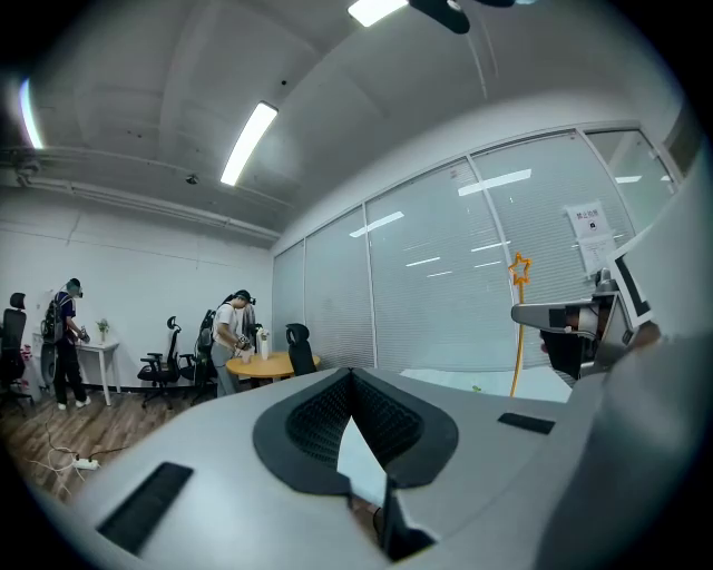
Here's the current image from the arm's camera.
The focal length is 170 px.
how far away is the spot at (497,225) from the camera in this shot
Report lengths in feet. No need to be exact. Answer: 3
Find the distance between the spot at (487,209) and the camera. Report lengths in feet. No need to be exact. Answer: 3
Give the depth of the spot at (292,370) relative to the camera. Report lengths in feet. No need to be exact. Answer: 4
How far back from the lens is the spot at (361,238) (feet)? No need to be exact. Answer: 6
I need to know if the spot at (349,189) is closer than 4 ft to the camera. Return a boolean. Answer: False
